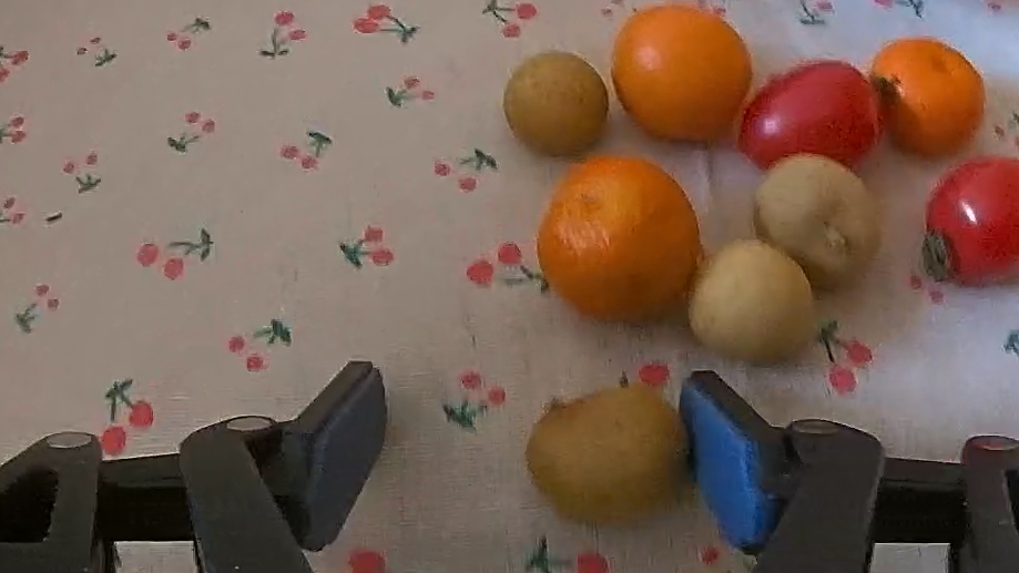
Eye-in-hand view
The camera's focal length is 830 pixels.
[request] how wide would u say the orange near column 617, row 245 is
Measure in centimeters. Round it.
[reply] Something like 3 cm.
[request] Please estimate how far the orange near column 617, row 245 lies from the mandarin near column 930, row 91. Measure in centimeters. Round it.
[reply] Around 10 cm, point to point.
[request] Please tell me the depth of the kiwi near column 604, row 456 as seen from the camera. Measure in centimeters. Round it.
[reply] The depth is 14 cm.
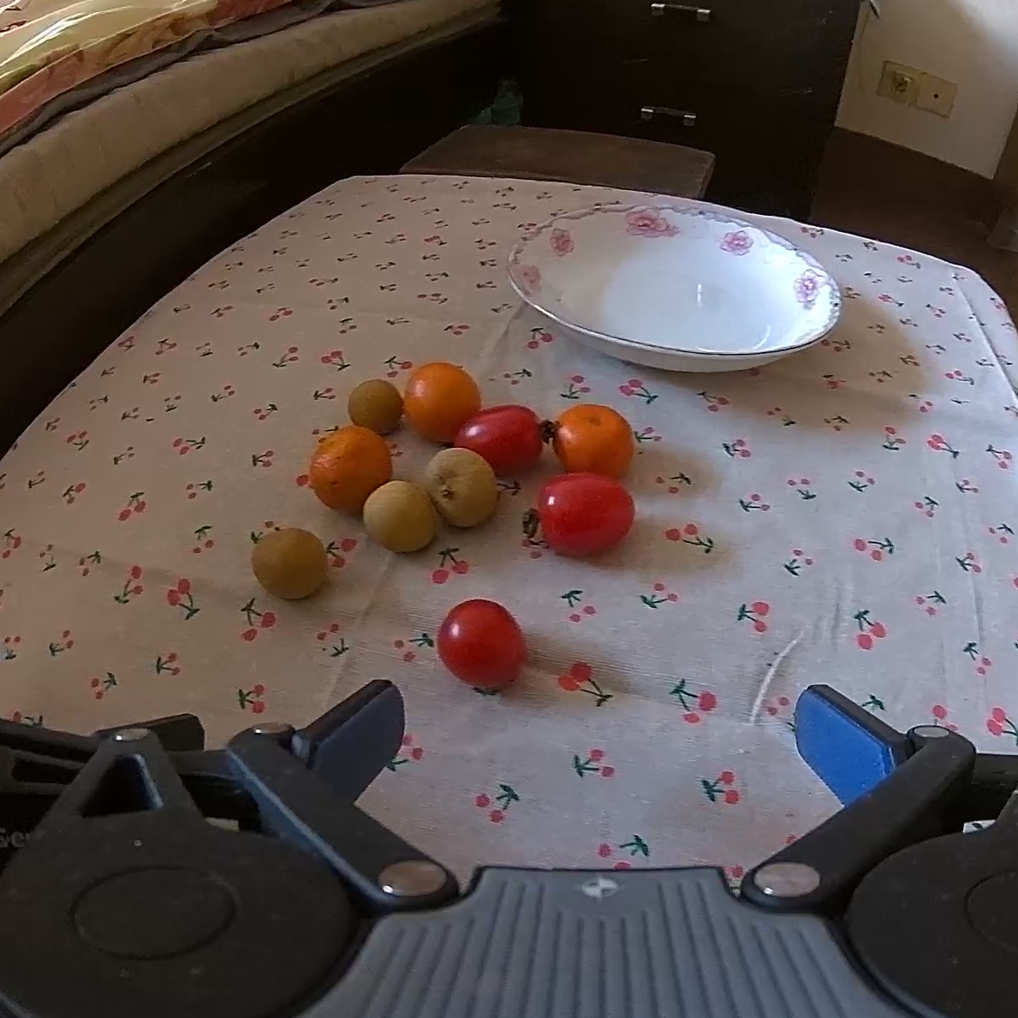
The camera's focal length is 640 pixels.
[request] how wide would u say the tomato near column 480, row 644 is
Measure in centimeters. Round it.
[reply] Something like 3 cm.
[request] Please estimate how far the white floral plate near column 680, row 288 lies from the tomato near column 480, row 644. Measure in centimeters. Round it.
[reply] Around 27 cm, point to point.
[request] Please tell me the depth of the white floral plate as seen from the camera. Measure in centimeters. Round it.
[reply] The depth is 36 cm.
